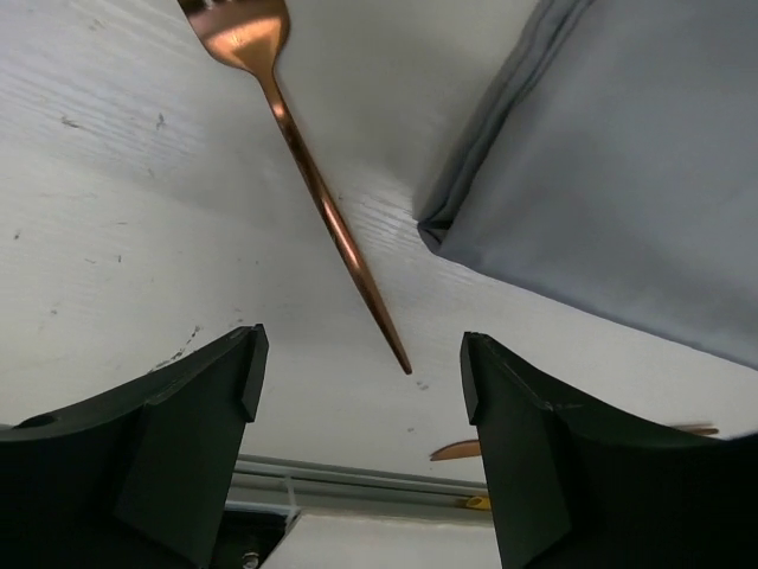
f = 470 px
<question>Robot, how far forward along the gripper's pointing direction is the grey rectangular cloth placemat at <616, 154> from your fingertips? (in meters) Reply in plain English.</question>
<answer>I'd say 0.070 metres.</answer>
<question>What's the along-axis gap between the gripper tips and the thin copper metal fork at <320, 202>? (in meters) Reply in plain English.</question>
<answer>0.049 metres along the approach axis.</answer>
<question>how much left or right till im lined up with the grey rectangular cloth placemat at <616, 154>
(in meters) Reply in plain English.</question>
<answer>I'd say 0.096 metres to the right.</answer>
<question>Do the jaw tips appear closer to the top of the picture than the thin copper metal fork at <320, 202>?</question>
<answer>No.</answer>
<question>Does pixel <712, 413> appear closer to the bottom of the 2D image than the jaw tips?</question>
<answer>Yes.</answer>
